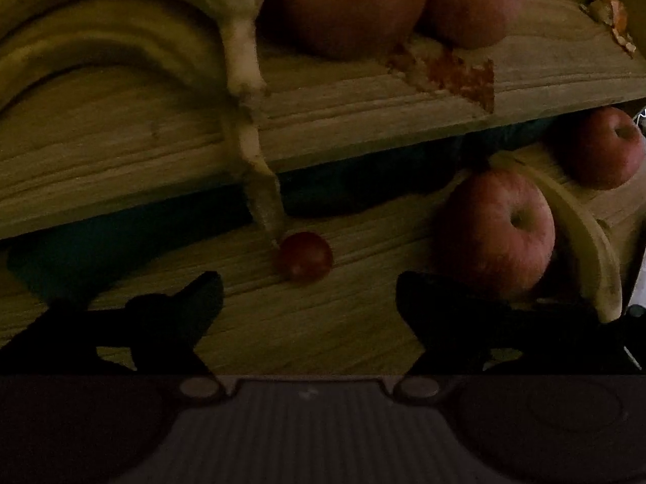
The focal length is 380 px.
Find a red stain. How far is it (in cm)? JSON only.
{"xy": [449, 74], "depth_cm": 16.9}
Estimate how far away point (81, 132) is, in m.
0.126
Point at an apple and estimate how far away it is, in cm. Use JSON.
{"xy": [495, 231], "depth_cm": 15.3}
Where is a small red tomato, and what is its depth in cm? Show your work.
Pixel: (306, 257)
Endpoints: (275, 266), (331, 249)
Size in pixels = √((331 - 275)² + (266 - 249)²) = 59 px
Physical size ≈ 2.8 cm
Distance from the camera = focal length × physical size / size in pixels = 380 × 2.8 / 59 = 18.0 cm
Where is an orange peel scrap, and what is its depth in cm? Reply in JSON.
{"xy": [612, 13], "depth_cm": 23.3}
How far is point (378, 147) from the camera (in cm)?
15.3
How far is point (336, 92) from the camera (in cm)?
15.1
